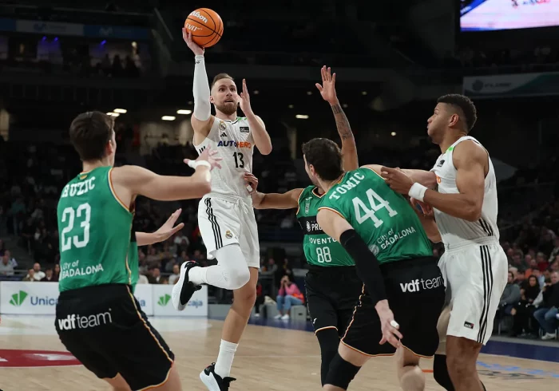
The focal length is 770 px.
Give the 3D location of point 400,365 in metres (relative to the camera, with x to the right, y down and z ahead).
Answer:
(0.82, 1.15, 5.19)

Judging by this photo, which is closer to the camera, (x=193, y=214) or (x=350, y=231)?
(x=350, y=231)

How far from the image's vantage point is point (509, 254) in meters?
18.8

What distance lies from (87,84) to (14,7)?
4140 millimetres

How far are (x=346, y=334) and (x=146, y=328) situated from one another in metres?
1.43

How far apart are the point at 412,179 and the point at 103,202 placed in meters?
2.01

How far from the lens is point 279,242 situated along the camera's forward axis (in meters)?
26.9

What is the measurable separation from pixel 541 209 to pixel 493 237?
20.2 m

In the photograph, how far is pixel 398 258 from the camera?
4719mm

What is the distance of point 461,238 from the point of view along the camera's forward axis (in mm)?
4926

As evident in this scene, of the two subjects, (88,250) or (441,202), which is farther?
(441,202)

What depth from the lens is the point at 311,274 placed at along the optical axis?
6180 millimetres

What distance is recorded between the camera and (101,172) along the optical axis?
158 inches

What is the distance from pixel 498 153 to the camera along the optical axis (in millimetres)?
31219

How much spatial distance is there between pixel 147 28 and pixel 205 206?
2506 cm

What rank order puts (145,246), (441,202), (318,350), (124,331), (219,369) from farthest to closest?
(145,246) > (318,350) > (219,369) > (441,202) > (124,331)

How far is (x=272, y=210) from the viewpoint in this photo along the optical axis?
28.9 meters

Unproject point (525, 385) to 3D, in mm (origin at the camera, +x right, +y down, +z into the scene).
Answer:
(2661, 2049, 8266)

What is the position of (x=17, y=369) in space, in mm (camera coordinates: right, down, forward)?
(-3013, 1995, 8789)

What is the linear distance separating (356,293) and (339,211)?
1.49 m

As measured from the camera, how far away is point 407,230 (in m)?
4.75

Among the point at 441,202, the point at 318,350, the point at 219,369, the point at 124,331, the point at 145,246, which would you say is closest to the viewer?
the point at 124,331

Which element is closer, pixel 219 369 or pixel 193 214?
pixel 219 369
